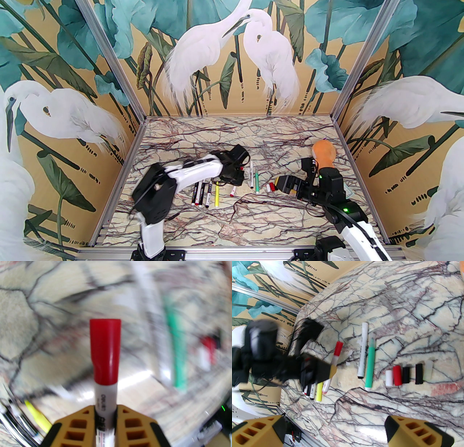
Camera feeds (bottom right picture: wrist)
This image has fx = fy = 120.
What distance is the green pen at <370, 366> from the camera at in millimeters?

263

What distance is the white pen at <363, 350> from the camera at in millimeters?

288

The green pen at <370, 366> sideways from the fingers: how far in millimeters?

73 to the right

Is the white pen at <363, 350> further left than the gripper is?

no

